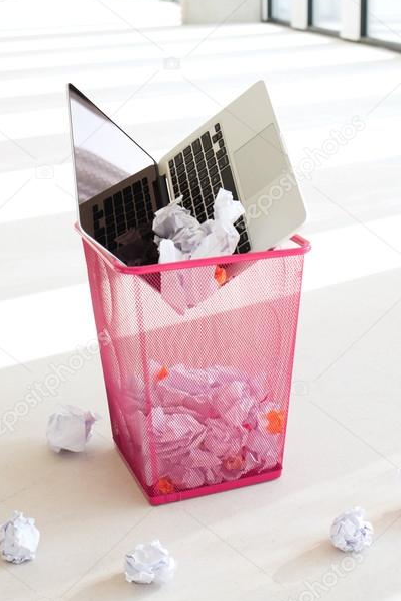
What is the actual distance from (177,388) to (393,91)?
495 cm

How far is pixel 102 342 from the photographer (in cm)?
185

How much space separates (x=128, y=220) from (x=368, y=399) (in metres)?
0.66

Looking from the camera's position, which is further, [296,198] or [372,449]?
[372,449]

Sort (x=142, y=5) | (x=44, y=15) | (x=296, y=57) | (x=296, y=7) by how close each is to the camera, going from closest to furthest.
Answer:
(x=296, y=57)
(x=296, y=7)
(x=44, y=15)
(x=142, y=5)

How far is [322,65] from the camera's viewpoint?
756 cm

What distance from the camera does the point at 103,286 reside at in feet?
5.70

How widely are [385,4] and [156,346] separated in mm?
7894

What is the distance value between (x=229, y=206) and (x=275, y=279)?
15 centimetres

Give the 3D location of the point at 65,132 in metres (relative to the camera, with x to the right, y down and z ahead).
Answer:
(-0.69, -0.87, 5.17)

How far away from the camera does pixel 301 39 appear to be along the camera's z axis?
32.3ft

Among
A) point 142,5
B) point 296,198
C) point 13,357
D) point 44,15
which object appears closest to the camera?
point 296,198

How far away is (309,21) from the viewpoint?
10849 mm

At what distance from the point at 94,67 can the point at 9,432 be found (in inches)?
242

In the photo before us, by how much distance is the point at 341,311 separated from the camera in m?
2.58

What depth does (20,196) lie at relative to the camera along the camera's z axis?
387cm

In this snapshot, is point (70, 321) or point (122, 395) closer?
point (122, 395)

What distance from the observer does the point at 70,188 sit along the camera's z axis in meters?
3.94

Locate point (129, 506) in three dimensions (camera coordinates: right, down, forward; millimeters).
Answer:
(-118, 343, 1718)

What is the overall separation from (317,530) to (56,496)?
1.49 ft

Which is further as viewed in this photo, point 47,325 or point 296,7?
point 296,7

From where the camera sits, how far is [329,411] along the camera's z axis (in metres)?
2.04

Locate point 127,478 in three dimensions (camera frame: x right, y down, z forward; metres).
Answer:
(-0.13, 0.31, 1.81)
